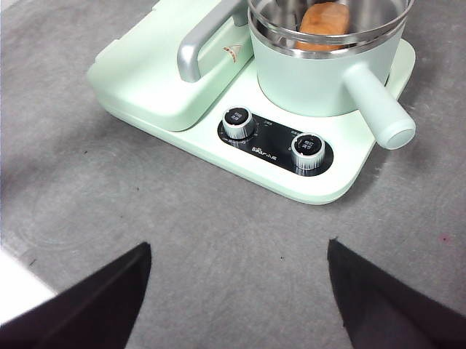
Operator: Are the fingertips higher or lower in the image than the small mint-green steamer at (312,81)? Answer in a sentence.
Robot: The fingertips are lower in the image.
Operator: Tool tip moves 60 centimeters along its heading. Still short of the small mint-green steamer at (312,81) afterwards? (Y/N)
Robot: N
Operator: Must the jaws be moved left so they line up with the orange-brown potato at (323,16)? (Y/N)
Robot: N
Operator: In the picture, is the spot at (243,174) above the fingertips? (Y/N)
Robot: Y.
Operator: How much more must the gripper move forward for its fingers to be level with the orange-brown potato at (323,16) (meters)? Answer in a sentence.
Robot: Depth-wise, along the approach, the orange-brown potato at (323,16) lies in front of the fingers by 0.254 meters.
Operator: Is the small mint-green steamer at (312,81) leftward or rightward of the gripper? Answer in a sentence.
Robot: Relative to the gripper, the small mint-green steamer at (312,81) is on the right.
